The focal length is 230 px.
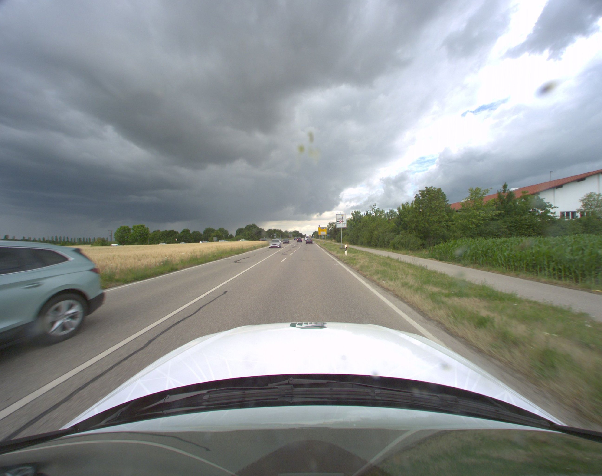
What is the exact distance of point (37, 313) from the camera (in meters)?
3.20

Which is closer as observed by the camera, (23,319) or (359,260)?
(23,319)

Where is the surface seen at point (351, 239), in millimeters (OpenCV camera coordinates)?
(10195, 683, 49422)

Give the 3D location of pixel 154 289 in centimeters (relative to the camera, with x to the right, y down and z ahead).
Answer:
(-490, 169, 731)

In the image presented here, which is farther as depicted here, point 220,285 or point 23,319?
point 220,285

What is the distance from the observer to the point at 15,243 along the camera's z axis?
10.6ft

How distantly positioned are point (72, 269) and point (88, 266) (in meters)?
0.35

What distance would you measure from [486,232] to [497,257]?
14690 millimetres

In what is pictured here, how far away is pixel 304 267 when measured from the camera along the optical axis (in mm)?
11891

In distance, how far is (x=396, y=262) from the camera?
487 inches

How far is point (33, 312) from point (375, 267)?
912cm

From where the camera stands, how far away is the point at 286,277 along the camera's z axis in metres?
8.66

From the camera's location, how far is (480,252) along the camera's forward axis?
41.6ft

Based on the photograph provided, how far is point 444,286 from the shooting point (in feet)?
19.3

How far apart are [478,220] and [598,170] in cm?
2501

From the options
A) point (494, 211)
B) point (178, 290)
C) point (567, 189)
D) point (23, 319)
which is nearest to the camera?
point (23, 319)

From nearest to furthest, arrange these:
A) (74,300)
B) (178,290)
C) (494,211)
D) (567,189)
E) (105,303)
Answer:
(74,300)
(105,303)
(178,290)
(494,211)
(567,189)

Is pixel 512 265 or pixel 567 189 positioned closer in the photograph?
pixel 512 265

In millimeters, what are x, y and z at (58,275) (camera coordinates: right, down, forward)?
(-3855, 593, 3514)

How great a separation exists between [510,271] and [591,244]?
240 cm

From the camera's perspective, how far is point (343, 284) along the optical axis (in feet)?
23.7

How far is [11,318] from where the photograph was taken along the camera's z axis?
9.55ft

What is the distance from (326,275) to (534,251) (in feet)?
27.1
